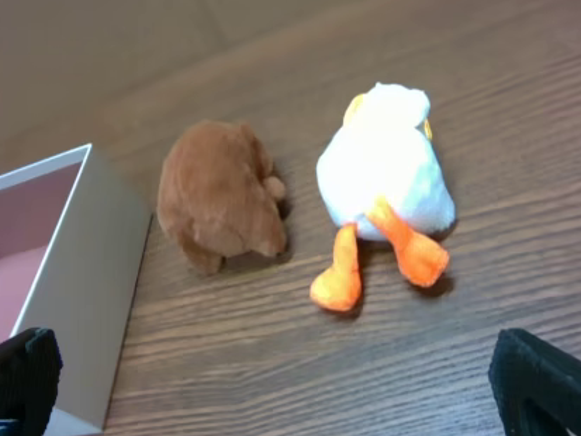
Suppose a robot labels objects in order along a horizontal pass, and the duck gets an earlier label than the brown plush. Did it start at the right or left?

Right.

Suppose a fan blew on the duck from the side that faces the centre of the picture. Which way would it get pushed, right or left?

Right.

